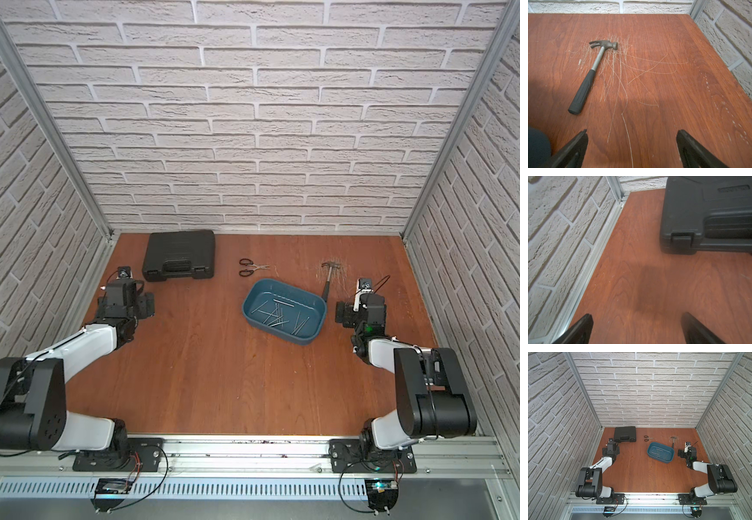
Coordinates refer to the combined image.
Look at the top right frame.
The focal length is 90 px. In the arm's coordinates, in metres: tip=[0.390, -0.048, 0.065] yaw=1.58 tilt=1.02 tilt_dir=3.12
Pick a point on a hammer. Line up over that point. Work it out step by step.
Hammer: at (593, 71)
Spot straight below the gripper: (633, 139)
Error right in the picture ≈ -0.076 m
Error up in the picture ≈ 0.102 m
Picture right, in the arm's axes = (cos(yaw), sin(yaw)) = (cos(1.58), sin(1.58)) = (-0.009, 1.000)
Picture up, in the arm's axes = (-sin(yaw), cos(yaw)) = (-1.000, -0.009)
Move = error right * picture right + error up * picture up = -0.076 * (-0.009, 1.000) + 0.102 * (-1.000, -0.009) = (-0.101, -0.077) m
New position = tip + move = (0.390, -0.048) + (-0.101, -0.077) = (0.289, -0.125) m
Length of the move = sqrt((-0.101)^2 + (-0.077)^2) = 0.127 m
Lined up to begin with (within 0.02 m)? 0.127 >= 0.02, so no
